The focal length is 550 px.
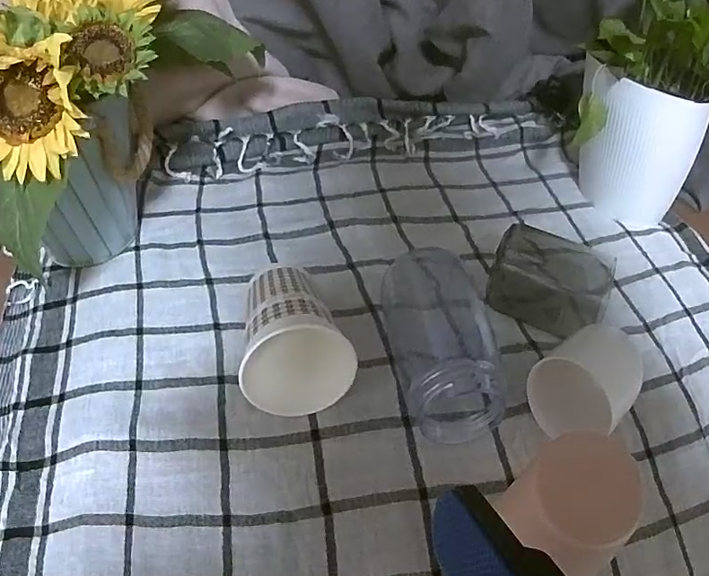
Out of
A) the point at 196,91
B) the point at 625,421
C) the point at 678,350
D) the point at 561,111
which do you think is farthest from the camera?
the point at 561,111

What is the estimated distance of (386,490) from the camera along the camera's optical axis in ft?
1.05

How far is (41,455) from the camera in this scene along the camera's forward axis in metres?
0.32

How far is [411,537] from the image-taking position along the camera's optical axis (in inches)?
11.72

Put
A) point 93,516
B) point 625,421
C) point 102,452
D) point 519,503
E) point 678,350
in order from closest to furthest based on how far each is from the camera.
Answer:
point 519,503 → point 93,516 → point 102,452 → point 625,421 → point 678,350

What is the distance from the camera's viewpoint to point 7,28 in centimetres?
26.7

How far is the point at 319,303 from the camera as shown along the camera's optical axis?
35.5 cm

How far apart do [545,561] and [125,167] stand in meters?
0.43

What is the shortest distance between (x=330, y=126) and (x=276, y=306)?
0.993 ft

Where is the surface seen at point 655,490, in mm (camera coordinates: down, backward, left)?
(126, -319, -215)

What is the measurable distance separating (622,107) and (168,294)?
0.44 meters

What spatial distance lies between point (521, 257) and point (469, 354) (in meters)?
0.12

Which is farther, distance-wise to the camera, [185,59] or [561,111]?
[561,111]

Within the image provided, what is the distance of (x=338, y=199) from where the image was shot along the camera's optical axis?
53.6 centimetres

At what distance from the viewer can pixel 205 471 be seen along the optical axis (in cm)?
32.1

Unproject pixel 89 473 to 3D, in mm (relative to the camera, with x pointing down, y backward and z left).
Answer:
(120, -311, 167)

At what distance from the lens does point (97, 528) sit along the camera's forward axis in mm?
285

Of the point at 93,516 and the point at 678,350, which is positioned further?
the point at 678,350

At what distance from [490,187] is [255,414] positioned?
0.35m

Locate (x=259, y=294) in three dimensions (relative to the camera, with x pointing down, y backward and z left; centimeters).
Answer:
(0.4, -36.4, 6.3)

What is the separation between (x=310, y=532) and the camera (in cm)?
29.7

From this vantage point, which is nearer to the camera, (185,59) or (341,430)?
(341,430)

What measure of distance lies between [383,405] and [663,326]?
26.7cm
